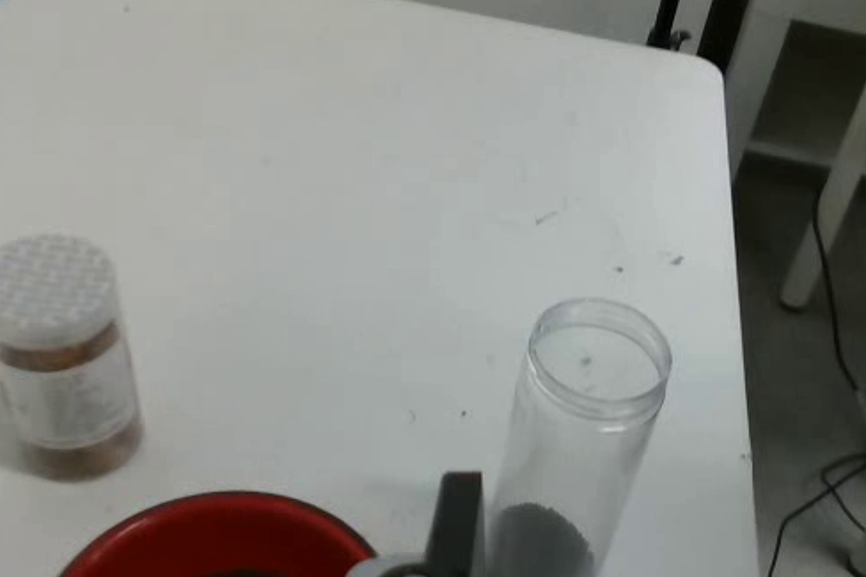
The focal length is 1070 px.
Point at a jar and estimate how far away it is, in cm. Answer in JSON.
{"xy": [48, 309], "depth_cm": 49.7}
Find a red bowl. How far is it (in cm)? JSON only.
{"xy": [197, 537], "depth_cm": 51.3}
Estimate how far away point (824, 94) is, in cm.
156.0
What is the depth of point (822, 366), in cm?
151.6
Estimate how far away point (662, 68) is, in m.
0.933
